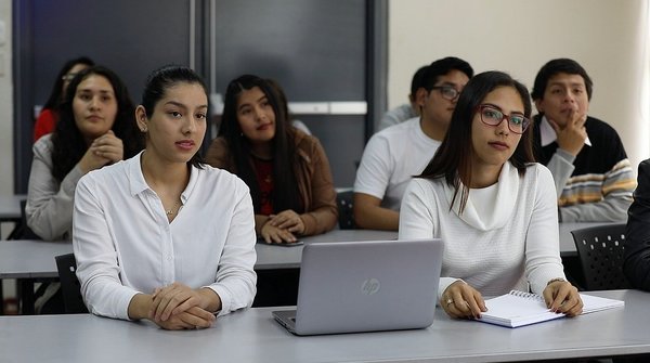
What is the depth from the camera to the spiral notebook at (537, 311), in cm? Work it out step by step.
Opposite edges: (485, 305), (624, 305)
Real size across the line of sight ≈ 35.5 cm
Apparent size = 624 - 485 = 139 px
Focal length ≈ 970 px
Depth = focal length × real size / apparent size = 970 × 35.5 / 139 = 247.7 cm
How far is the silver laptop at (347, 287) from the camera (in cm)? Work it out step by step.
Opposite edges: (272, 313), (436, 306)
Real size across the line of sight ≈ 37.3 cm
Apparent size = √((436 - 272)² + (313 - 306)²) = 164 px
Depth = focal length × real size / apparent size = 970 × 37.3 / 164 = 220.6 cm
